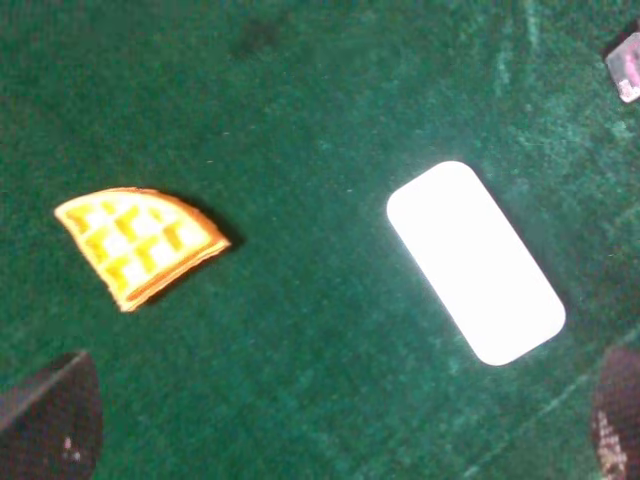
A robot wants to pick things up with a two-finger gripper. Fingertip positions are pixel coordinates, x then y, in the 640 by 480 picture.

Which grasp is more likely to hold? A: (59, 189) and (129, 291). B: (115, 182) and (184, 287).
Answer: B

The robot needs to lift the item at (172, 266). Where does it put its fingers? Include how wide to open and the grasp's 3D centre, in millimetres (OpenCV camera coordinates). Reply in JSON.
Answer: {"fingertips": [[118, 183], [171, 297]], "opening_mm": 89, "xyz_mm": [-122, 2, 429]}

